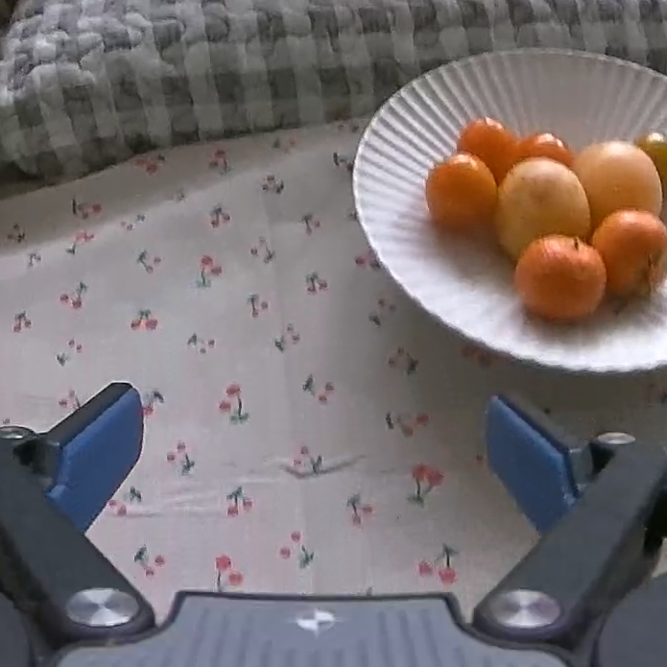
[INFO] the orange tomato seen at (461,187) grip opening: 3.2cm
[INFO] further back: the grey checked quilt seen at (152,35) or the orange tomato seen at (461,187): the grey checked quilt
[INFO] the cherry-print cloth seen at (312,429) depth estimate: 29.5cm
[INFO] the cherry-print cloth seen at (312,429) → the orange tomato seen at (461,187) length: 12.4cm
